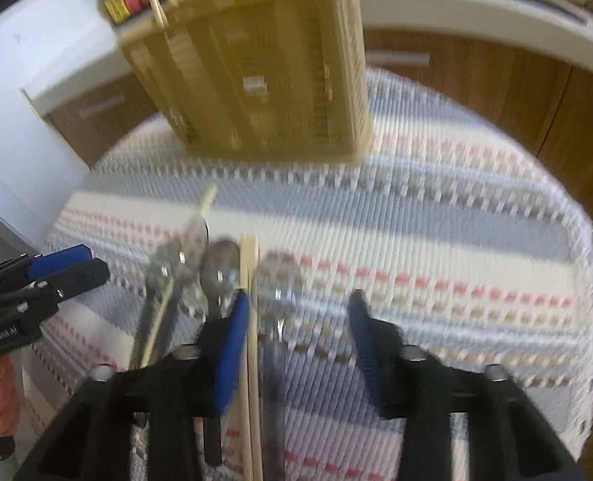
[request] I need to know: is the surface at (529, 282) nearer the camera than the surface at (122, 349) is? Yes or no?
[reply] yes
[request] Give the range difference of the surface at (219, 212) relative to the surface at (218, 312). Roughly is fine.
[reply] It's 2 inches deeper.
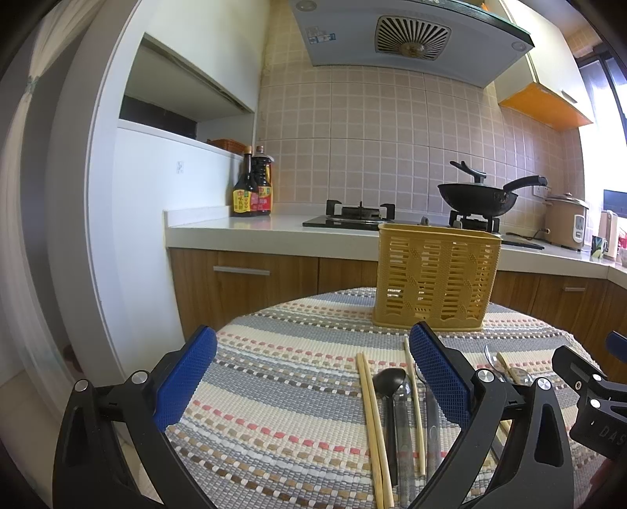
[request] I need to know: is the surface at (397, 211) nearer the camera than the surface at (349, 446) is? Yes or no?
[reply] no
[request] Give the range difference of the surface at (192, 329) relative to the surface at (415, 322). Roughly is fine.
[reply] It's 11 inches deeper.
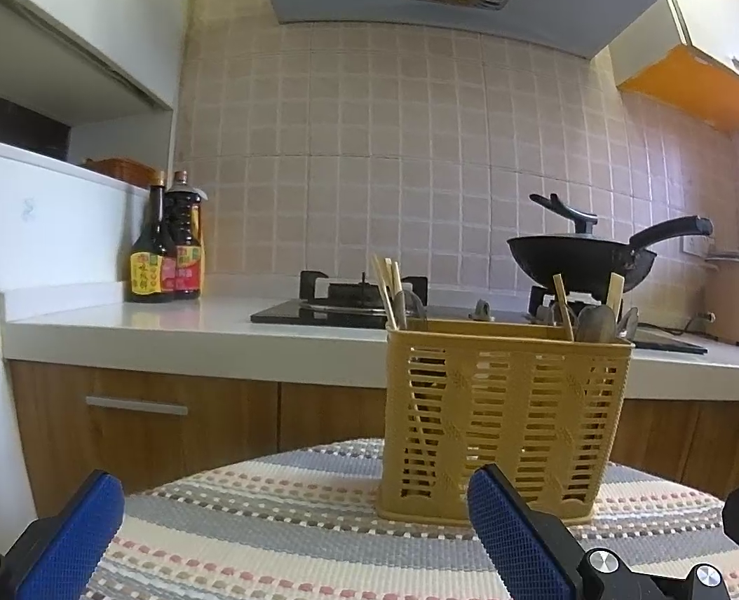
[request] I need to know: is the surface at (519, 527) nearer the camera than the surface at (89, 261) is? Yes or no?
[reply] yes
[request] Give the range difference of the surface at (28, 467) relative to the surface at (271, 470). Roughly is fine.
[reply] It's 3 inches deeper.
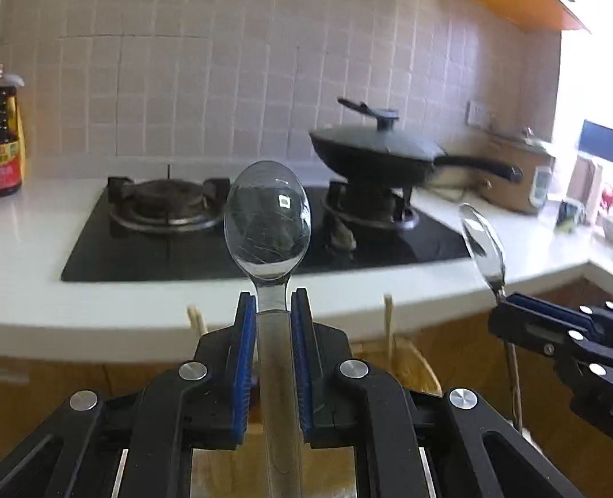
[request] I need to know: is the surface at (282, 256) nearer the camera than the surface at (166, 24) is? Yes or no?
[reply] yes
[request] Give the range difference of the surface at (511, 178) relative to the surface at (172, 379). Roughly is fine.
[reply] It's 14 inches deeper.
